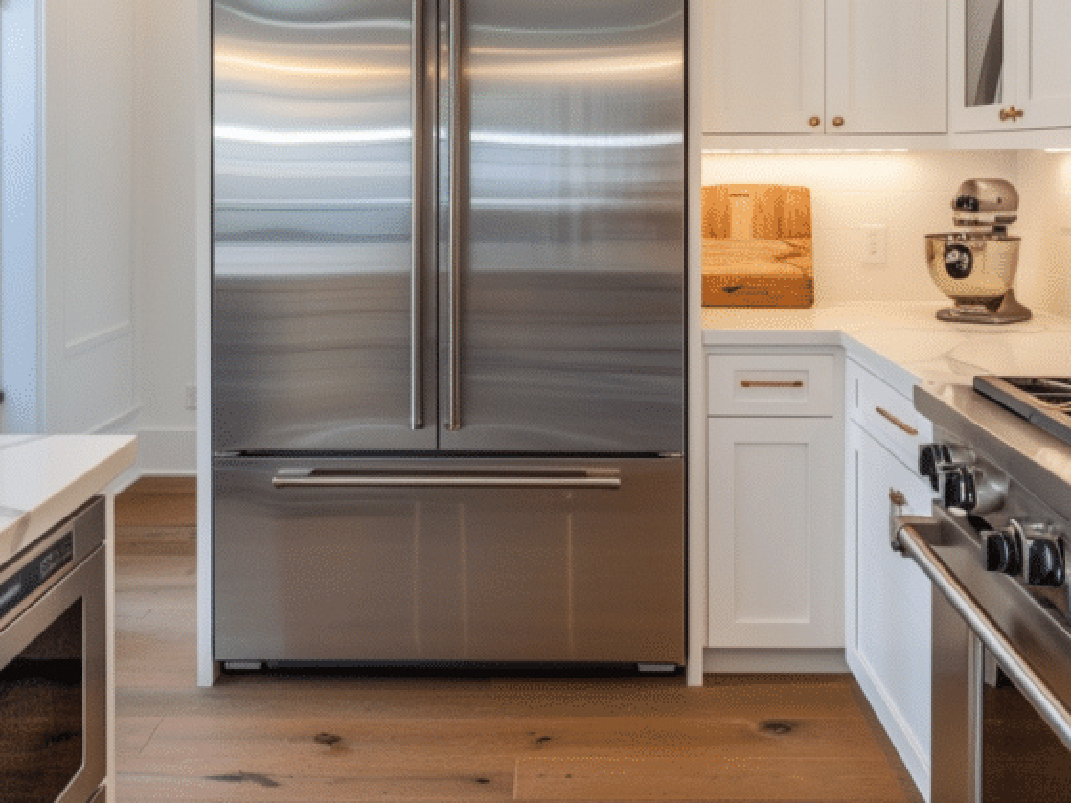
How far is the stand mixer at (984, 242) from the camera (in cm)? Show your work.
Endpoints: (968, 178), (983, 323)
Actual span: about 33.6 cm
Span in the image = sqrt((983 - 968)^2 + (323 - 178)^2) = 146 px
Focal length: about 1350 px
Depth = focal length * actual span / span in the image = 1350 * 33.6 / 146 = 310.7 cm
